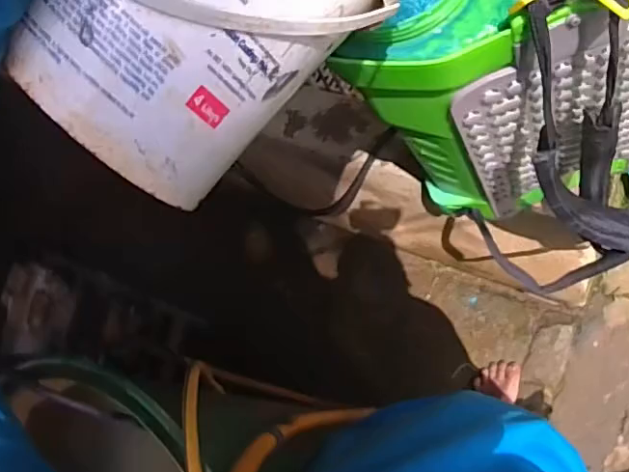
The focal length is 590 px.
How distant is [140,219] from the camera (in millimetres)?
1762

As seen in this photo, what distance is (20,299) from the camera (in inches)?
70.29

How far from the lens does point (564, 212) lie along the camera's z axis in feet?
1.733

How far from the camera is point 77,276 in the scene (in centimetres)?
183.0

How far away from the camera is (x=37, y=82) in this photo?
0.236 meters

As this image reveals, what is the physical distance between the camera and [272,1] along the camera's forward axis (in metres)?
0.253

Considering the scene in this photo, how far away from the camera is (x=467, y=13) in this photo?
1.337ft

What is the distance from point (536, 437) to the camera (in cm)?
53.3
